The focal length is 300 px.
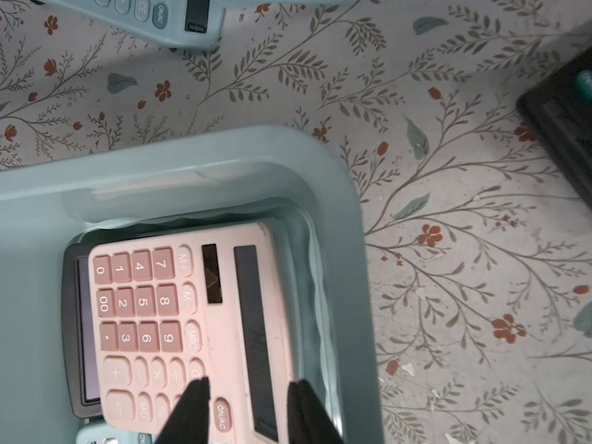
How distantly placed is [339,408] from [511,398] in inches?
7.58

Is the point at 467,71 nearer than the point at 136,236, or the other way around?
the point at 136,236

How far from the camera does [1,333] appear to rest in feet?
0.509

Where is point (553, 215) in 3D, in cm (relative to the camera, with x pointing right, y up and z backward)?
(17.0, 0.4, -23.4)

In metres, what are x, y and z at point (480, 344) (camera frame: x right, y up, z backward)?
(0.126, -0.080, -0.235)

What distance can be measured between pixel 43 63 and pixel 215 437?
0.346 m

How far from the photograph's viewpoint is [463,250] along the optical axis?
0.237 m

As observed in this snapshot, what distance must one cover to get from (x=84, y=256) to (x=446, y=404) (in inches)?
10.93

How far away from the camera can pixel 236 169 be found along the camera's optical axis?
108mm

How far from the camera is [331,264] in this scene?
0.099 m

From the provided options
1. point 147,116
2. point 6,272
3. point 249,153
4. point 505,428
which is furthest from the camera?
point 147,116

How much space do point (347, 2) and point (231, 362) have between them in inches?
9.92

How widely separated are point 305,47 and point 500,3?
137mm

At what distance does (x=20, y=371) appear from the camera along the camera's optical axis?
165 mm

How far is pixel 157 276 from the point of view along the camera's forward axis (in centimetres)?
18.4

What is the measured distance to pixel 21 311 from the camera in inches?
6.60

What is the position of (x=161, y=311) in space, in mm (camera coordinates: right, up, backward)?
(-86, -53, -183)

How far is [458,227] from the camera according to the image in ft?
0.781

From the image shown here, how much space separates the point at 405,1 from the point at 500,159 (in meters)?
0.129

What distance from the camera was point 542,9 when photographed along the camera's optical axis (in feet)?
0.782

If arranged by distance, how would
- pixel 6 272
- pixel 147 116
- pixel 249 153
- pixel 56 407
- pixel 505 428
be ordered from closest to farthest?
1. pixel 249 153
2. pixel 6 272
3. pixel 56 407
4. pixel 505 428
5. pixel 147 116

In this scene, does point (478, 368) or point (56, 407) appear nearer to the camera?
point (56, 407)

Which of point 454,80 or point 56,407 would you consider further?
point 454,80
